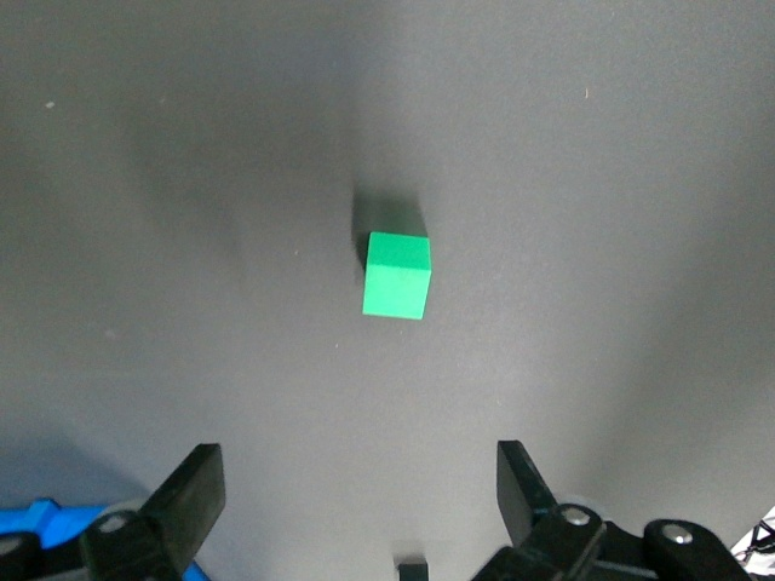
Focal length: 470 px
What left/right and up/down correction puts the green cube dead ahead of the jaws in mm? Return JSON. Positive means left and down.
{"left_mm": -13, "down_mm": -73}
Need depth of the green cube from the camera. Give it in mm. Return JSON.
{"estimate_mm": 257}
